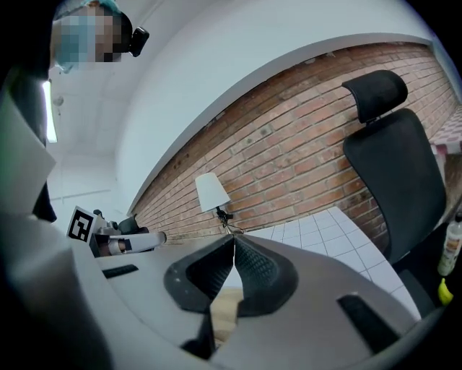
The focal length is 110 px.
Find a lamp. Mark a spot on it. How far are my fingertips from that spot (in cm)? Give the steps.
Where the fingertips would meet: pixel (226, 233), depth: about 10.7 cm
Lamp: pixel (212, 194), depth: about 51.6 cm
Forward = object depth - fingertip depth = 51.6 - 10.7 = 40.9 cm
Right of the fingertips: about -9.0 cm
Down from the fingertips: about 0.6 cm
Distance = sqrt(forward^2 + right^2 + down^2) = sqrt(40.9^2 + (-9.0)^2 + 0.6^2) = 41.9 cm
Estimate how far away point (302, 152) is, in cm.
43.7
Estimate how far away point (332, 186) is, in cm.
38.9
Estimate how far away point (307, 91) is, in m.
0.374
